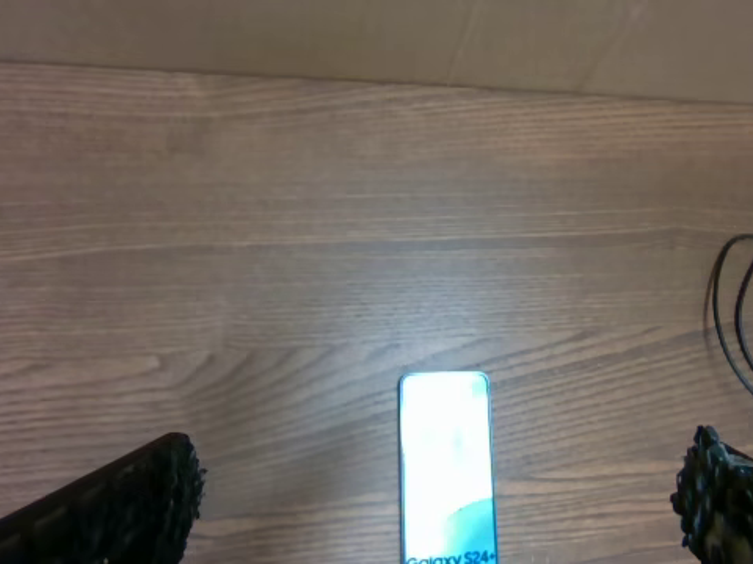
Q: What about the phone at column 444, row 412, within 0.2 meters of the jaw tips? Yes or no?
A: no
